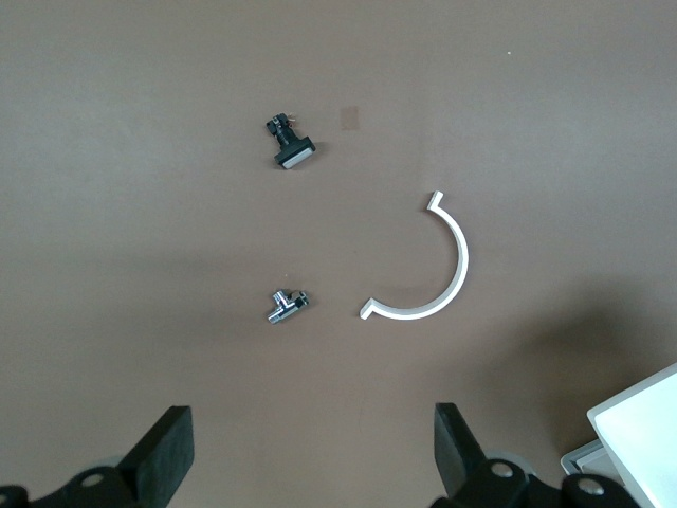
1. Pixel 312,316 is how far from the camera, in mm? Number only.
571
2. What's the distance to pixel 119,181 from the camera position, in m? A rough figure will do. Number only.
0.55
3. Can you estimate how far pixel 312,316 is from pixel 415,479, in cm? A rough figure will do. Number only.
29
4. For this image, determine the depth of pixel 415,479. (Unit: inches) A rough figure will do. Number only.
24
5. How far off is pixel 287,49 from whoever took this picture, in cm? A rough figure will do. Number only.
52
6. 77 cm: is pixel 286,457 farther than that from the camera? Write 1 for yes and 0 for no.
0
